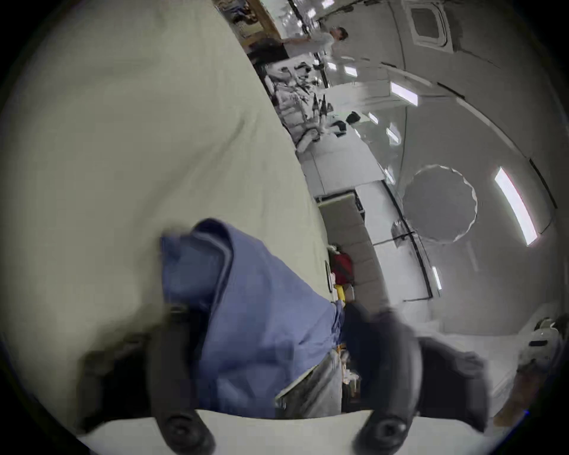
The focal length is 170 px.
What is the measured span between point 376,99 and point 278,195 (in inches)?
269.36

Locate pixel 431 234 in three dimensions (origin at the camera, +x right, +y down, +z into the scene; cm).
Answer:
(139.6, 6.3, 120.1)

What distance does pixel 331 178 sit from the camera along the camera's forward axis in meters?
3.095

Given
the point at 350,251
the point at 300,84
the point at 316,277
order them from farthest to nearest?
the point at 300,84, the point at 350,251, the point at 316,277

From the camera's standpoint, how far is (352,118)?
7.231 feet

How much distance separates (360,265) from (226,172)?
3.863 ft

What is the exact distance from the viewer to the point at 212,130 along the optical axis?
0.481ft

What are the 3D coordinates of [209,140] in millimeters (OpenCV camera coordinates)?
(-73, -85, 139)

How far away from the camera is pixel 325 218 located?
145.6cm

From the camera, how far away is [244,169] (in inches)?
8.04

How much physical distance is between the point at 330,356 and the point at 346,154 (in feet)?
11.601

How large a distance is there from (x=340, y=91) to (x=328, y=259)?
6015mm

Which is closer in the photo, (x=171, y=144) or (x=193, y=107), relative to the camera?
(x=171, y=144)

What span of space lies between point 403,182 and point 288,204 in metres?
9.449

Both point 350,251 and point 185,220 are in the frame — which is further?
point 350,251

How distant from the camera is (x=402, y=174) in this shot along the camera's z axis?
723.9 centimetres

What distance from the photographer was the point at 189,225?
0.324 feet

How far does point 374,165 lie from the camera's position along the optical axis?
9.350 feet

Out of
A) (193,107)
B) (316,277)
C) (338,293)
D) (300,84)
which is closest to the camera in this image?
(193,107)

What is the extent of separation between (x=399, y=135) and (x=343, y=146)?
5518 millimetres

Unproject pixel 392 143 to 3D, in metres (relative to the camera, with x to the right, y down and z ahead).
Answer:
(5.434, -4.288, 6.680)

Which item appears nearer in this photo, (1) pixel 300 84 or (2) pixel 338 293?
(2) pixel 338 293

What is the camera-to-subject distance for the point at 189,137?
111mm
